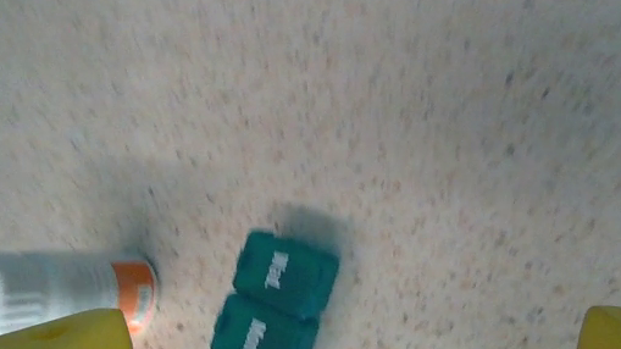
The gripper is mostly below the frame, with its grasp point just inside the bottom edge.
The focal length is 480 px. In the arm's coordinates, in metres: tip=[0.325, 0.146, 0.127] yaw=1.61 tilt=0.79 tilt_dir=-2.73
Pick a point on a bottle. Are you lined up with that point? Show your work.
Bottle: at (6, 293)
Where the gripper would land if it went straight down: (448, 304)
Error right in the image ≈ -0.153 m
Error up in the image ≈ 0.006 m
Image right, in the arm's axes = (cos(yaw), sin(yaw)) = (cos(1.61), sin(1.61)) = (-0.039, 0.999)
Image up, in the arm's axes = (-sin(yaw), cos(yaw)) = (-0.999, -0.039)
Move = error right * image right + error up * image up = -0.153 * (-0.039, 0.999) + 0.006 * (-0.999, -0.039) = (0.000, -0.153) m
New position = tip + move = (0.325, 0.146) + (0.000, -0.153) = (0.325, -0.007) m
Length of the move = sqrt(0.000^2 + (-0.153)^2) = 0.153 m
Lined up (within 0.02 m)? 0.153 >= 0.02, so no
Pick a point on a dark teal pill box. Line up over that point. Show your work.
Dark teal pill box: at (286, 272)
Where the gripper would land if it went straight down: (448, 304)
Error right in the image ≈ -0.064 m
Error up in the image ≈ 0.013 m
Image right, in the arm's axes = (cos(yaw), sin(yaw)) = (cos(1.61), sin(1.61)) = (-0.039, 0.999)
Image up, in the arm's axes = (-sin(yaw), cos(yaw)) = (-0.999, -0.039)
Move = error right * image right + error up * image up = -0.064 * (-0.039, 0.999) + 0.013 * (-0.999, -0.039) = (-0.010, -0.064) m
New position = tip + move = (0.325, 0.146) + (-0.010, -0.064) = (0.315, 0.082) m
Length of the move = sqrt((-0.010)^2 + (-0.064)^2) = 0.065 m
Lined up to begin with (within 0.02 m)? 0.065 >= 0.02, so no
